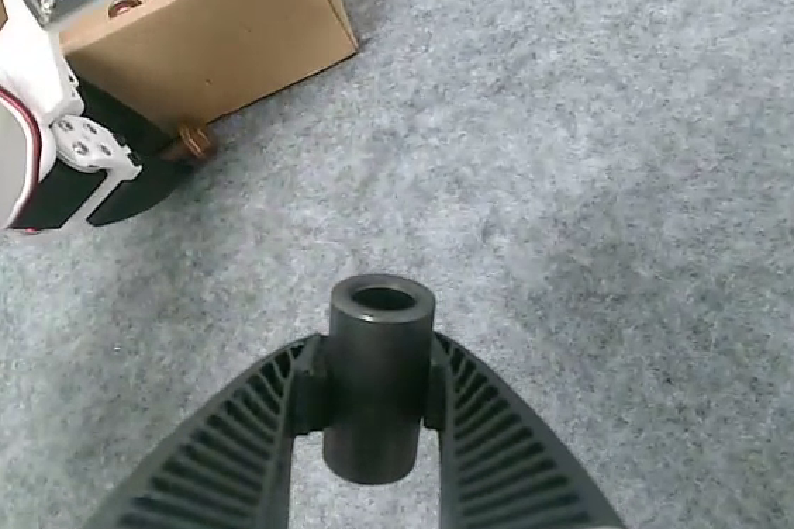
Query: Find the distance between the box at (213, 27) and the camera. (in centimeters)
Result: about 26.6 centimeters
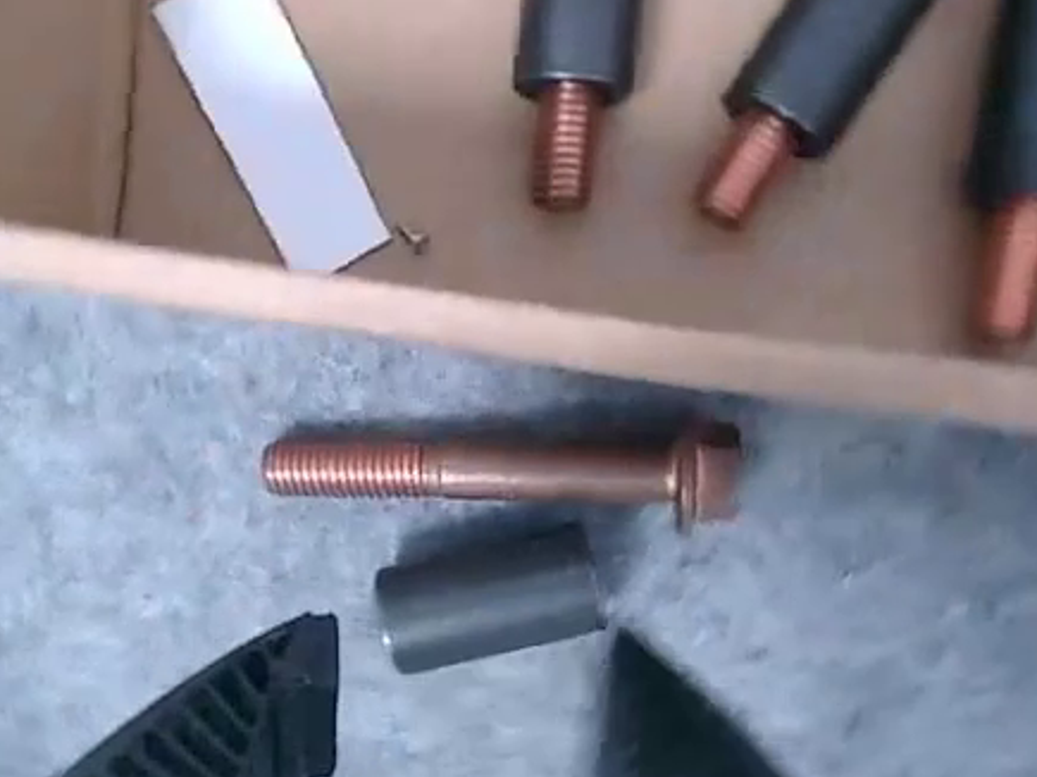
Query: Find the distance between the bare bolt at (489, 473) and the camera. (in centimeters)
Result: about 16.8 centimeters
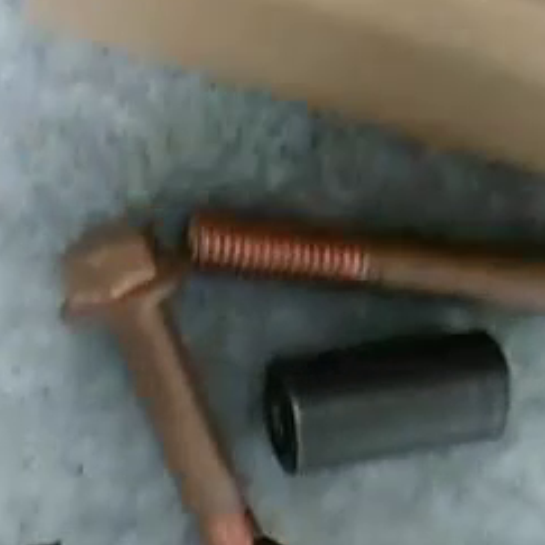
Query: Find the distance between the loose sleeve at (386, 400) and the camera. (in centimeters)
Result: about 15.1 centimeters
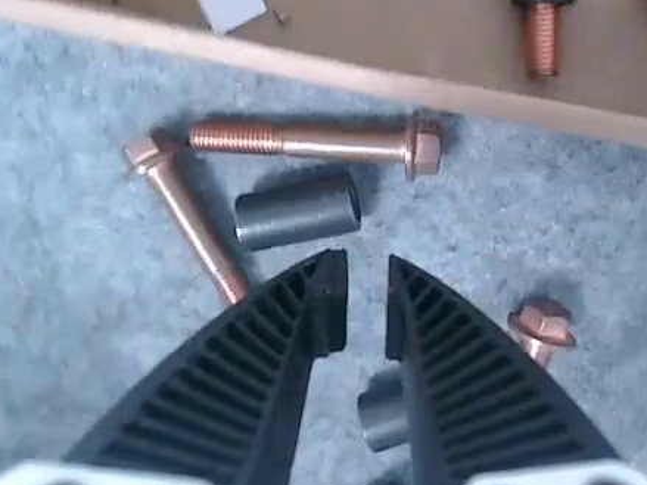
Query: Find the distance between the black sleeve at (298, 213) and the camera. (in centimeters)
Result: about 18.9 centimeters
